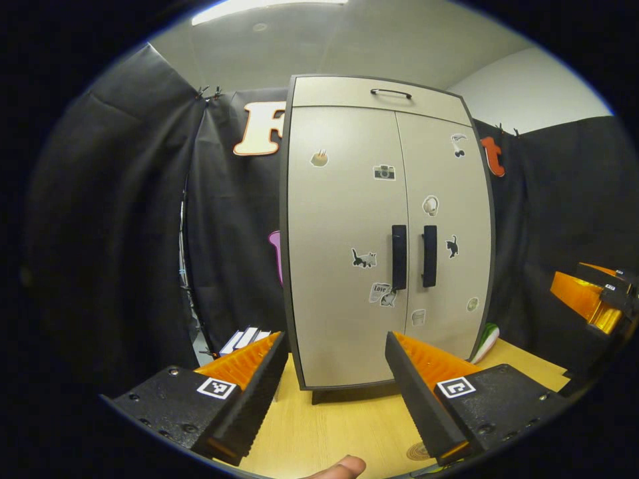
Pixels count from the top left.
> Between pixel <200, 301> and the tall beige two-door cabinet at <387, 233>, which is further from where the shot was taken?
pixel <200, 301>
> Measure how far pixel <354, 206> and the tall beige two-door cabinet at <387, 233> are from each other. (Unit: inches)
3.4
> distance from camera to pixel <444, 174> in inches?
15.5
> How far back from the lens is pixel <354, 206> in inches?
15.6
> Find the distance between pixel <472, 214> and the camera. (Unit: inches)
15.6
